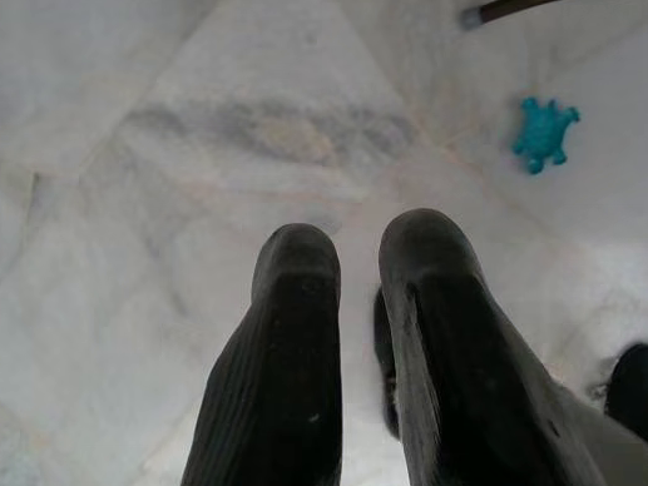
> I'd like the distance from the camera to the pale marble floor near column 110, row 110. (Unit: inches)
26.7in
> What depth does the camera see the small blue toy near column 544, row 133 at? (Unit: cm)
60.5cm
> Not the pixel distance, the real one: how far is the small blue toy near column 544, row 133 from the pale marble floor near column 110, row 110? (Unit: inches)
22.0in
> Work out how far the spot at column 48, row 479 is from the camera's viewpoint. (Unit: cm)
68.6cm
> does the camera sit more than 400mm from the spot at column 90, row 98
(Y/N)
Y
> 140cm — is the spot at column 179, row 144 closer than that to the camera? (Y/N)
Y
